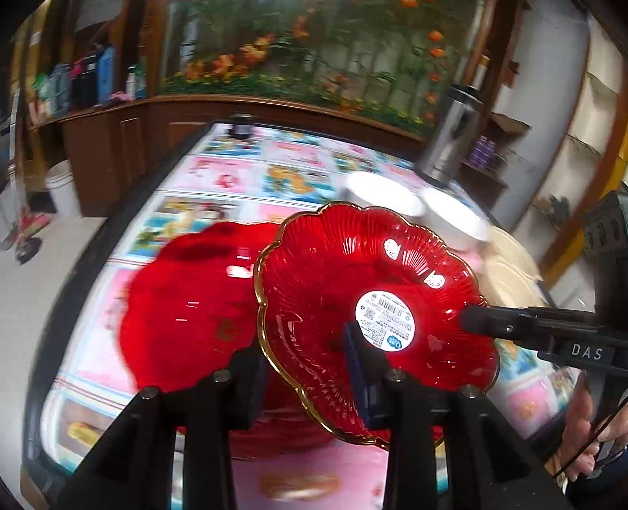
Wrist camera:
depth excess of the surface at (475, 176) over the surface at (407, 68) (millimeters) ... 247
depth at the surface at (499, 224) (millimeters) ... 576
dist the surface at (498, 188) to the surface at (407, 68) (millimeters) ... 1036
